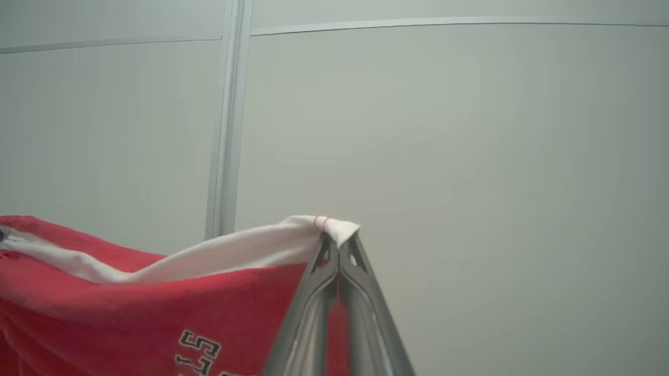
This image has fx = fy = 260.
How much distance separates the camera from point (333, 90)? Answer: Roughly 610mm
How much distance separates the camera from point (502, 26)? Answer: Roughly 571mm
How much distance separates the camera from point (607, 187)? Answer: Roughly 516mm
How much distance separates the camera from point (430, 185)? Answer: Roughly 564mm
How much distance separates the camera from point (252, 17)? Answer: Roughly 647mm
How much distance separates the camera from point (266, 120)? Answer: Roughly 623mm
